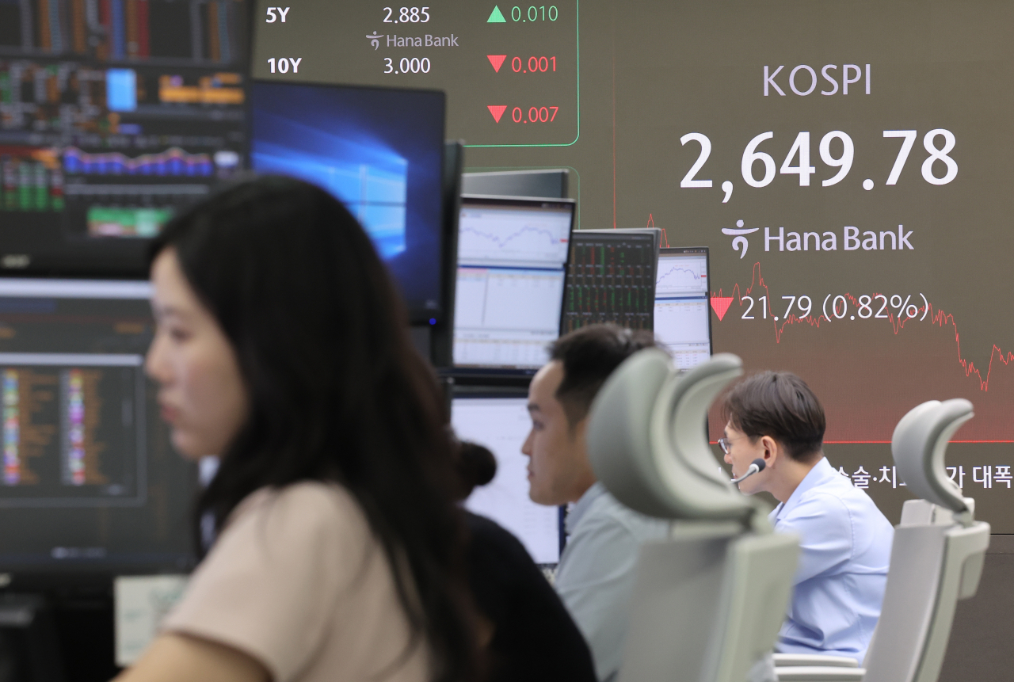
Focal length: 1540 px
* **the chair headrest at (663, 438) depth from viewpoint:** 1.55 m
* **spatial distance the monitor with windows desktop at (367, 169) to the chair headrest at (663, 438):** 0.73 m
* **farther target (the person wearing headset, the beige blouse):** the person wearing headset
